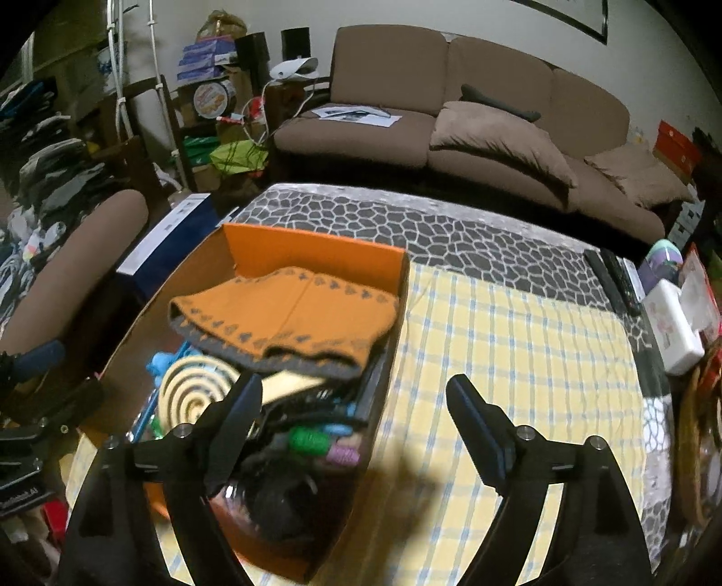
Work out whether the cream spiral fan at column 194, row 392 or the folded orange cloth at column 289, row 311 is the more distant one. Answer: the folded orange cloth
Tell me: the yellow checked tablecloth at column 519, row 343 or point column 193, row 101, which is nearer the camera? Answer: the yellow checked tablecloth at column 519, row 343
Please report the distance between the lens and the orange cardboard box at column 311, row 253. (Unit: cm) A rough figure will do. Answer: 31 cm
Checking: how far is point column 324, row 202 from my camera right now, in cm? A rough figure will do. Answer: 51 cm
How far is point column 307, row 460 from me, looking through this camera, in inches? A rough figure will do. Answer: 7 in
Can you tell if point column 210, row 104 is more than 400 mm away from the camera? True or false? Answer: true
